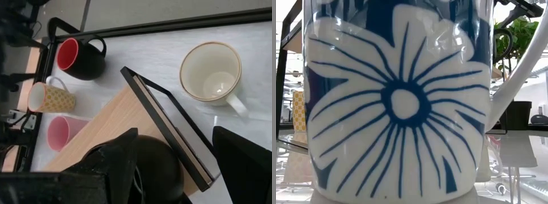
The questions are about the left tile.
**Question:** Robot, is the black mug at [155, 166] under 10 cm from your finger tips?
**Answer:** Yes

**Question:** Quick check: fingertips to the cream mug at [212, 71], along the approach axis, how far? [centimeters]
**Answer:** 27.3 cm

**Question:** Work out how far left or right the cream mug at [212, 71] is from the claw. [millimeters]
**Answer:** Right by 102 mm

